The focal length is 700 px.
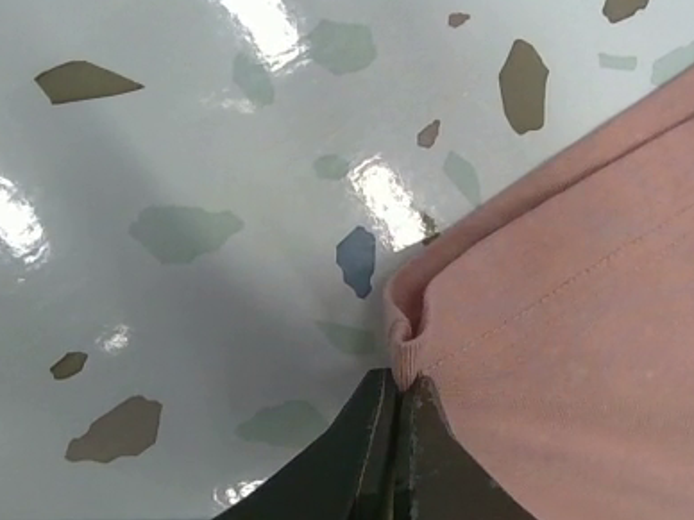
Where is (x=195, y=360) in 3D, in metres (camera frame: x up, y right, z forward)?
(-0.022, -0.032, 0.155)

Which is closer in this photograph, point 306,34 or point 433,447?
point 433,447

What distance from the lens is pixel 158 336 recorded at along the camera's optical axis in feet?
0.50

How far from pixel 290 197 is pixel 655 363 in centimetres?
10.1

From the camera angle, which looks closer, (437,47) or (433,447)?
(433,447)

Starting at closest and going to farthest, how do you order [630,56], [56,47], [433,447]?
1. [433,447]
2. [56,47]
3. [630,56]

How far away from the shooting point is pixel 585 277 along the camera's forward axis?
16.6cm

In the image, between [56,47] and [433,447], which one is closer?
[433,447]

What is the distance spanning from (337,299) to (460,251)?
0.03 m

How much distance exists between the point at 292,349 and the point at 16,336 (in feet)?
0.18

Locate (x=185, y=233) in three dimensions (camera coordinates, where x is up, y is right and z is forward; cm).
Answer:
(0.5, -3.3, 15.1)

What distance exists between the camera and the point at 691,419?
0.575ft

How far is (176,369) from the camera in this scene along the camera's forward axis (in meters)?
0.15

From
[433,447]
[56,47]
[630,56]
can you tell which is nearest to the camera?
[433,447]

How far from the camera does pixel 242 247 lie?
153 millimetres

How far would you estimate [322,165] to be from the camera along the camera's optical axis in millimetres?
154

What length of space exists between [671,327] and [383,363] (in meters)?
0.08

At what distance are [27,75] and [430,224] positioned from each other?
0.09 meters

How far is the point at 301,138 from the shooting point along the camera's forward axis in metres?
0.15

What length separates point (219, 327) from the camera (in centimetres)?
15.5

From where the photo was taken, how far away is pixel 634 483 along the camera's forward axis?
17.7 cm

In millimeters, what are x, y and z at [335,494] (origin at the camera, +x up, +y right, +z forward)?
(-29, -1, 85)

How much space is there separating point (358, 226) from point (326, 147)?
1.9cm
